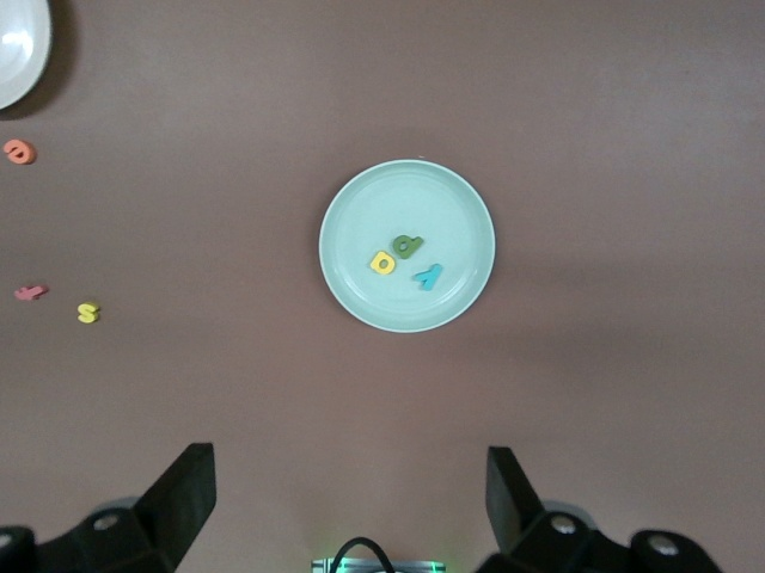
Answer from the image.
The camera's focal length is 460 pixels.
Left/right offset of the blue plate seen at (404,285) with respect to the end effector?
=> It's 0.037 m to the right.
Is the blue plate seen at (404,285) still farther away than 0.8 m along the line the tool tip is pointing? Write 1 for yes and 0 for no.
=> 0
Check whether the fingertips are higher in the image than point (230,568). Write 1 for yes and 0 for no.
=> 1.
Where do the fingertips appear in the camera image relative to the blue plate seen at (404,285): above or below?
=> In the camera image, the fingertips are below the blue plate seen at (404,285).
